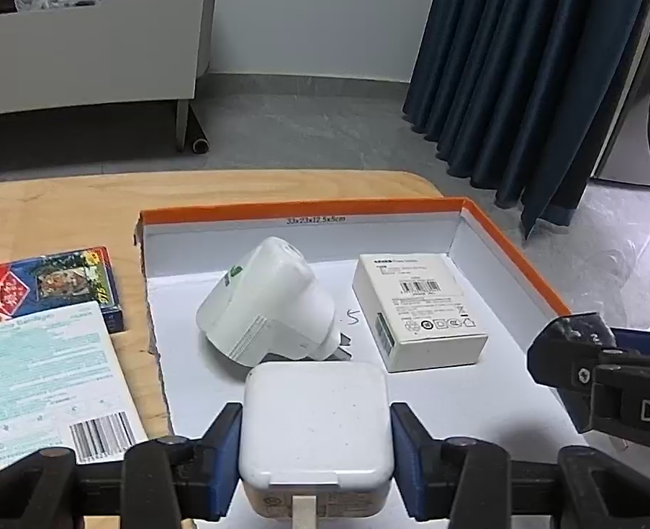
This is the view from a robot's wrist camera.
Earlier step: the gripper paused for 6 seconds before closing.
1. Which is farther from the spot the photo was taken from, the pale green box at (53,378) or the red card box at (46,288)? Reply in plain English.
The red card box.
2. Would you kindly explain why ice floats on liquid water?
Ice floats because it is less dense than liquid water.
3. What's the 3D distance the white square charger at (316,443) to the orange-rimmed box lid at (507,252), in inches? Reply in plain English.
It comes to 10.2 inches.
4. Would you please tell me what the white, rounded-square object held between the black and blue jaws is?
A white power adapter
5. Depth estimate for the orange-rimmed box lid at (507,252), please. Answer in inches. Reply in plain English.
Estimated at 13.8 inches.
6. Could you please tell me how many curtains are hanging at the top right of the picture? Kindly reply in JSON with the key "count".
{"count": 1}
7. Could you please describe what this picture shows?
A gripper holds a white power adapter above a shallow orange-rimmed box containing other white items, on a wooden table in a room with a grey floor and a dark blue curtain.
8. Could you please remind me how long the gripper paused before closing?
6 seconds
